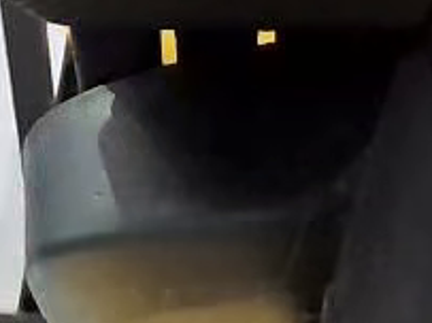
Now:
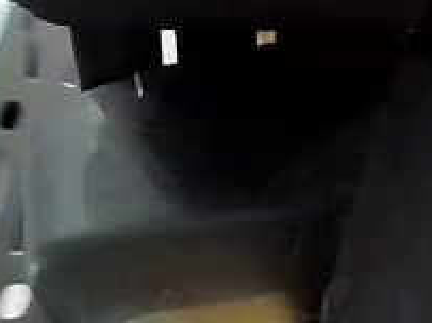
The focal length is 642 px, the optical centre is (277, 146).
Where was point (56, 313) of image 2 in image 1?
on the gripper
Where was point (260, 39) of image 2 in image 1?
moved
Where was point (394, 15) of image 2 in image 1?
on the gripper
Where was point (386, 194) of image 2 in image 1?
on the gripper
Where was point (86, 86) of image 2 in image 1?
on the gripper
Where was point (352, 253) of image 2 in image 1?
on the gripper
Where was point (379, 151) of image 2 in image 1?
on the gripper
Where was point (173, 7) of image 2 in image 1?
on the gripper
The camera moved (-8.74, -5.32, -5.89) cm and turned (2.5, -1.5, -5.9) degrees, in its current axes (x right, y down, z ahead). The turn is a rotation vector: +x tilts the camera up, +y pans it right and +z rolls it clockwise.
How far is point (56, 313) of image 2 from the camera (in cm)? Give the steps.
In image 1: it moves with the camera, so can't triangulate
Estimated depth ~ 11.1 cm
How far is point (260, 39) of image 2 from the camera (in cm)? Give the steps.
In image 1: it moved, so can't triangulate
Estimated depth ~ 10.1 cm
